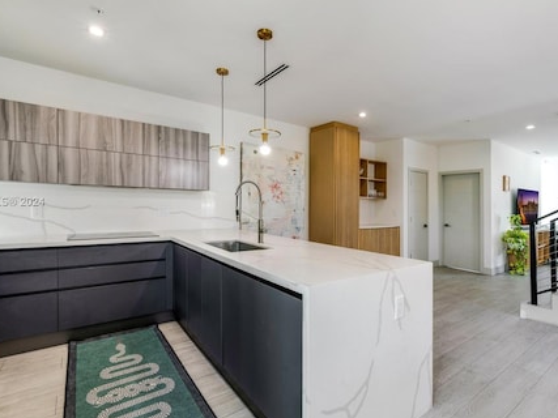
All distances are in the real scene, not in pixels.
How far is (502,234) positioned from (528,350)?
392 centimetres

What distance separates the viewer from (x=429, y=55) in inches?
100

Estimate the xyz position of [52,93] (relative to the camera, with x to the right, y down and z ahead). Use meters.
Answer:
(-2.28, -1.18, 3.17)

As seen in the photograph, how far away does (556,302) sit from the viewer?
3.01 meters

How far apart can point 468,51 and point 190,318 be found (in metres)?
3.34

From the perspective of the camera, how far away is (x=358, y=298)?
1.43 meters

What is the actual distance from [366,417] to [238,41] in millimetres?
2686

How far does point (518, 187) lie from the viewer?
20.4ft

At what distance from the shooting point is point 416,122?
4528 millimetres

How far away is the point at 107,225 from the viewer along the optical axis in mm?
3437

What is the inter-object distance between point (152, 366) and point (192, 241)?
1.03m

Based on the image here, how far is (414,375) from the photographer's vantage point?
1698 millimetres

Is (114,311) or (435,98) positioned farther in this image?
(435,98)

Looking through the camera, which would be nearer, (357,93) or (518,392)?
(518,392)

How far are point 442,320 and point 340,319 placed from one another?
250cm

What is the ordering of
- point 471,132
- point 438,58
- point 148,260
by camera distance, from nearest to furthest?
point 438,58, point 148,260, point 471,132

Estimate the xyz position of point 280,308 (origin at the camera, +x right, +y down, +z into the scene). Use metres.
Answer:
(0.02, 0.48, 1.46)

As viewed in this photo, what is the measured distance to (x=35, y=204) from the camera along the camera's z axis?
309 centimetres

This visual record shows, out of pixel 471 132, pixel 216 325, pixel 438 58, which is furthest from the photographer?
pixel 471 132

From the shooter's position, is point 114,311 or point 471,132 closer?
point 114,311

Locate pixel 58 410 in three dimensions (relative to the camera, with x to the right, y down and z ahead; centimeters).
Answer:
(-131, 121, 192)

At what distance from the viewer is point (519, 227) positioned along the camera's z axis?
18.3 feet

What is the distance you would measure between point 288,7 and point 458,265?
6029mm
